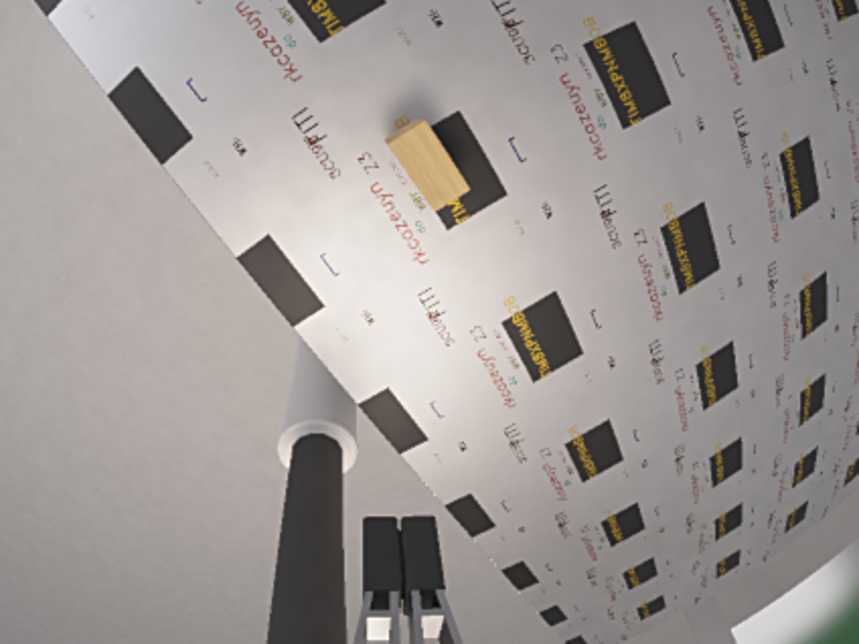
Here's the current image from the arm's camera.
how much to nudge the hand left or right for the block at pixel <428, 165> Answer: 4.1 cm right, approximately.
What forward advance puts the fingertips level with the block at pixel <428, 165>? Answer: I'd say 28.9 cm.
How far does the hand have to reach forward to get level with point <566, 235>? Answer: Point <566, 235> is 34.2 cm ahead.
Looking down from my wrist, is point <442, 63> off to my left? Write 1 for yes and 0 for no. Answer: 0
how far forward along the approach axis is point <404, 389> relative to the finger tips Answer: I'd say 33.6 cm.
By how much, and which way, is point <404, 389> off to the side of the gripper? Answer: 3.5 cm right, more or less.
